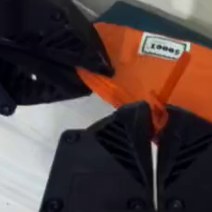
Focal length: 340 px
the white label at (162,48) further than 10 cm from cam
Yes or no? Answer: Yes
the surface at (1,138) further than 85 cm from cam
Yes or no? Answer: No
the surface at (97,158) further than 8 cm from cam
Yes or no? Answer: Yes
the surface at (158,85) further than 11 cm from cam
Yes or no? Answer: Yes
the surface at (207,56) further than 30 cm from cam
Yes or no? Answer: No
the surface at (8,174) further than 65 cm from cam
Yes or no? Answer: No
